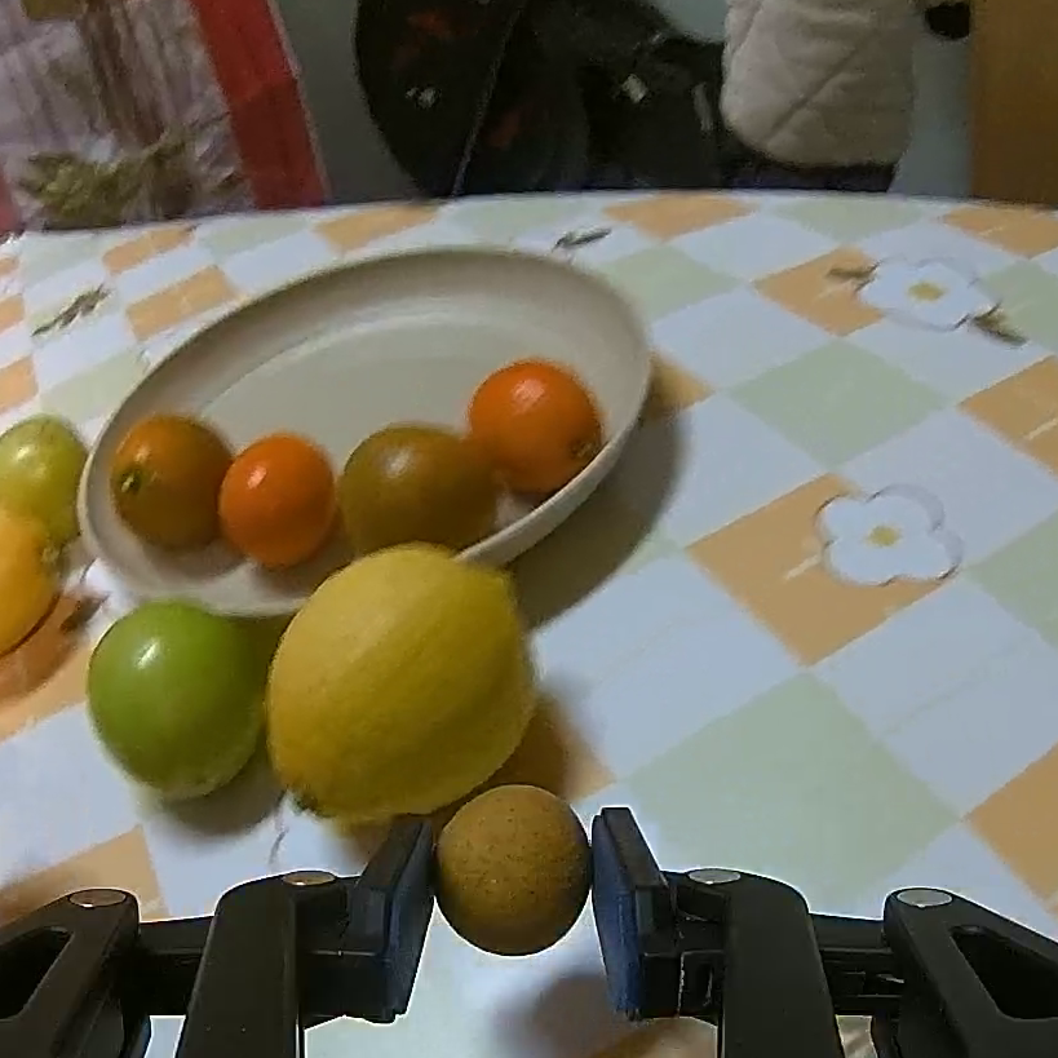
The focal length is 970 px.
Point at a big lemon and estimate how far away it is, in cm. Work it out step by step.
Location: (401, 677)
Opposite edges: (267, 701), (528, 661)
Apparent span = sqrt((528 - 267)**2 + (701 - 661)**2) = 264 px
True span ~ 5.8 cm
Distance from the camera = focal length * true span / apparent span = 970 * 5.8 / 264 = 21.3 cm
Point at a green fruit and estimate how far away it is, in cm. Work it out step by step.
Location: (178, 672)
Opposite edges: (175, 601), (175, 797)
Apparent span = 797 - 601 = 196 px
True span ~ 4.9 cm
Distance from the camera = focal length * true span / apparent span = 970 * 4.9 / 196 = 24.2 cm
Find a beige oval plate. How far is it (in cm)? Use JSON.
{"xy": [350, 350], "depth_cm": 36.8}
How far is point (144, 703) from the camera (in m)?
0.22
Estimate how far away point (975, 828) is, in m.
0.20
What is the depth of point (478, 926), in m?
0.13
